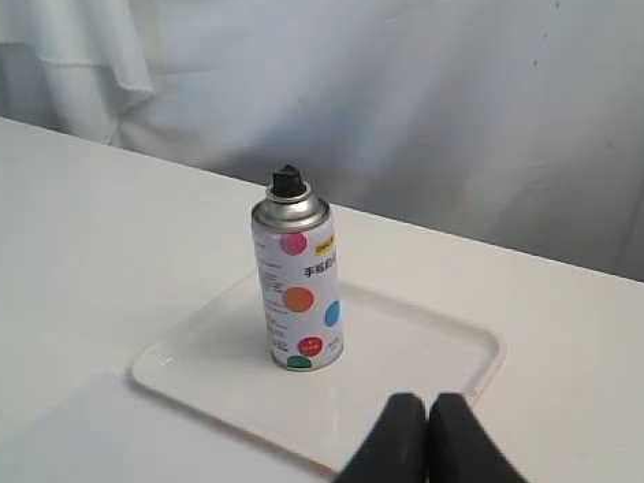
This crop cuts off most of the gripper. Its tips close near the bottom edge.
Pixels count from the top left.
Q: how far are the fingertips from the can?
About 36.0 centimetres
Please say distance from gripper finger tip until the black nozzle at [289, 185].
About 37.2 centimetres
